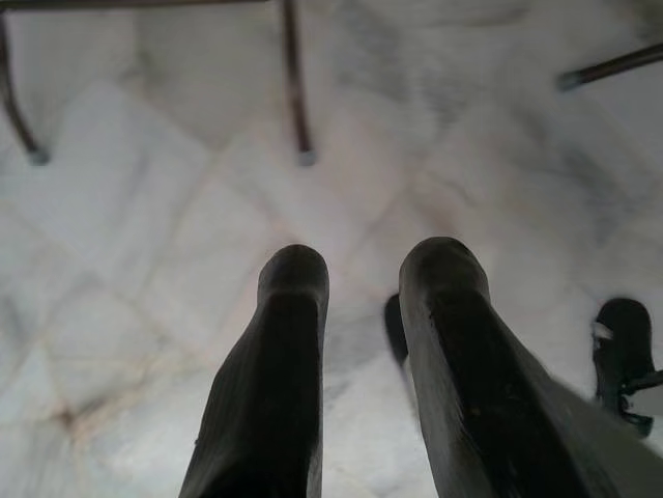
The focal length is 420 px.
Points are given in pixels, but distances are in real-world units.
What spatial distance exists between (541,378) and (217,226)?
2.036ft

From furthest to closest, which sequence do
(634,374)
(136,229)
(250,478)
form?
(136,229) → (634,374) → (250,478)

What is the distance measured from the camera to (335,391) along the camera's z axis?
24.77 inches

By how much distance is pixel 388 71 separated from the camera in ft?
2.050

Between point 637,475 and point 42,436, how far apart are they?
2.722ft

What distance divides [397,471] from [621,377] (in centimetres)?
34.3

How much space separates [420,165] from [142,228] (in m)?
0.443

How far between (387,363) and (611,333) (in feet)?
1.042

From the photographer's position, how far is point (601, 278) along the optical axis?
59.0 cm

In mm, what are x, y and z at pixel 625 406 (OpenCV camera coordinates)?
(398, 217, 565)

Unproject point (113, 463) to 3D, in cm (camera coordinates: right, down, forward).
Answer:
(-35.1, 34.3, 65.8)

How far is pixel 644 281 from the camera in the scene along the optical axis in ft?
1.915

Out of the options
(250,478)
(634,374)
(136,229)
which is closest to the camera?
(250,478)

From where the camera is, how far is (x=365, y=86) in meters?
0.627

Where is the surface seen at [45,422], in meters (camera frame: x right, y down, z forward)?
(-0.469, 0.284, 0.672)

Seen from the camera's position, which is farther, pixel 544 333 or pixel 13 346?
pixel 13 346

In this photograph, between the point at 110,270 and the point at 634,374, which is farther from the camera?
the point at 110,270

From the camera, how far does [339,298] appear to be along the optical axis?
627mm

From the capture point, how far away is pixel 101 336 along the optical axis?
0.664m

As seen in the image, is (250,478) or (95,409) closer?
(250,478)

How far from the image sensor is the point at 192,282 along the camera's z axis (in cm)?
65.0

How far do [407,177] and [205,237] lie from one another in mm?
322

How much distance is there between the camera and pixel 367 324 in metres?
0.624
